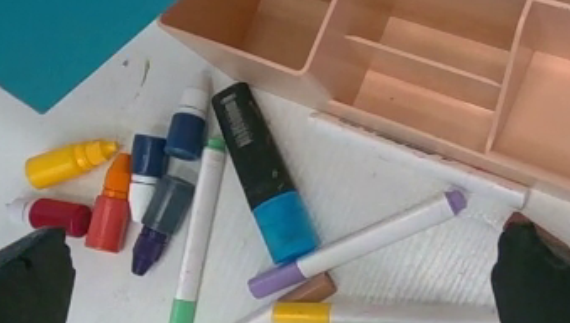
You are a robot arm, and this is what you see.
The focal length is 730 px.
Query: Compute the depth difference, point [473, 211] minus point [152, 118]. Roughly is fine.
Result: -72 millimeters
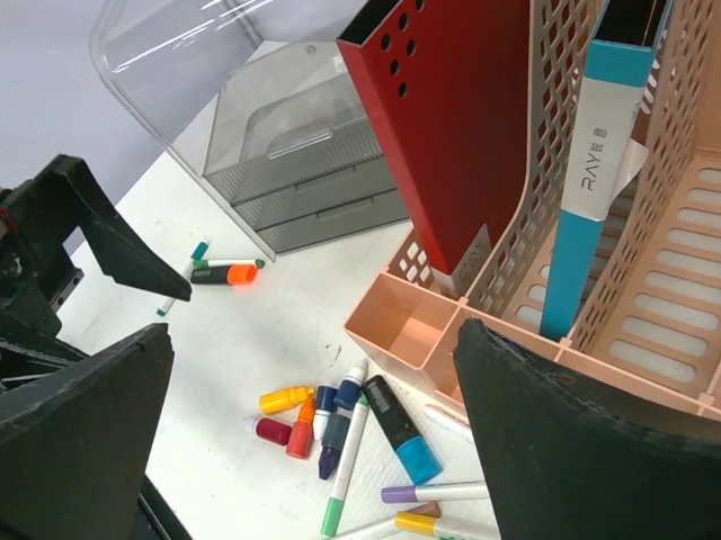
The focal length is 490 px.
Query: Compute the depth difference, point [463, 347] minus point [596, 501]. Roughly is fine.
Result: 68 millimeters
